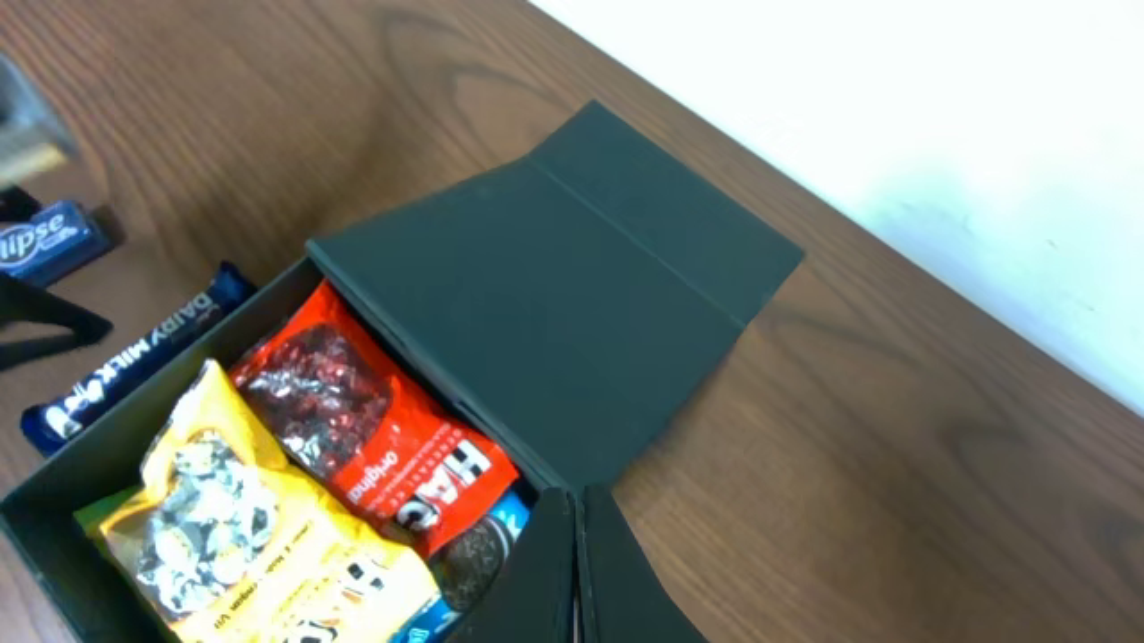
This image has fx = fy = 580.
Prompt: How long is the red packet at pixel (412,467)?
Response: 0.15 m

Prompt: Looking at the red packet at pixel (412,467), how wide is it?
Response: 0.07 m

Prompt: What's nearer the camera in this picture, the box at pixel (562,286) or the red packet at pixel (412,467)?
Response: the red packet

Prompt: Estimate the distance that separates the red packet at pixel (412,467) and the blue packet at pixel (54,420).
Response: 0.22 m

